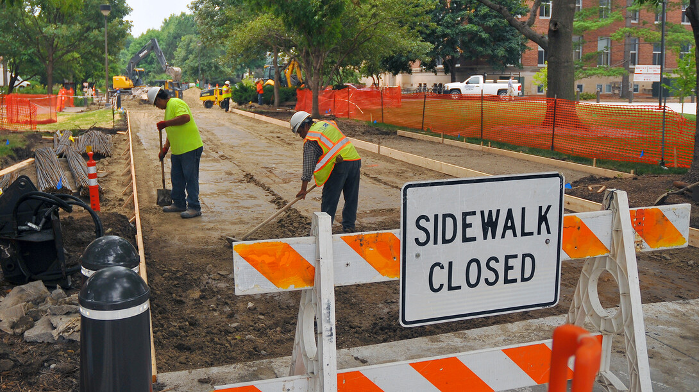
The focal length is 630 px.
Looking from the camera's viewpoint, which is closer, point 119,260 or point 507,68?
point 119,260

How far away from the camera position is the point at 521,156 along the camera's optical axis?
49.3ft

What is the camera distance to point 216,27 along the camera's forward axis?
41.5 m

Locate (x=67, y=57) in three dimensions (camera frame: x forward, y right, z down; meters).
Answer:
(44.78, -20.17, -9.91)

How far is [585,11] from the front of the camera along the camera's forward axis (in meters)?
30.6

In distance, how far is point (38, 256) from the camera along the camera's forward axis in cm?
597

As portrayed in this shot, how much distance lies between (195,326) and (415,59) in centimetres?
4195

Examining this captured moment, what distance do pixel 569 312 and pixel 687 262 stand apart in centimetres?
402

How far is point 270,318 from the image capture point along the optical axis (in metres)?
5.46

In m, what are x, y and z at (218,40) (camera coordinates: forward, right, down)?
(40.06, -8.40, -9.98)

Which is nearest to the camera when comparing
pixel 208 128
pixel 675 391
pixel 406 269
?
pixel 406 269

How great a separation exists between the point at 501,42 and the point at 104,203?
140 feet

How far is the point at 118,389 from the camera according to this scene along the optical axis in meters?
2.99

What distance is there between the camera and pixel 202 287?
20.4 feet

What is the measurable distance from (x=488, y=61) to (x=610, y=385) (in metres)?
48.5

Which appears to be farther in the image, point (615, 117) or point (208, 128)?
point (208, 128)

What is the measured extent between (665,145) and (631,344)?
37.5 feet

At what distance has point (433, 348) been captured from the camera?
184 inches

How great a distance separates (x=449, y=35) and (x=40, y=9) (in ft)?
93.0

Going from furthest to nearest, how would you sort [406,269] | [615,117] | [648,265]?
[615,117] > [648,265] > [406,269]

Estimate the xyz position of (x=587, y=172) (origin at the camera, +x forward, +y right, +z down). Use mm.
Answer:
(13031, 4947, -481)

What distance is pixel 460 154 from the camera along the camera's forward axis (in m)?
16.1

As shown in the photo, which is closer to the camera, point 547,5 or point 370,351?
point 370,351
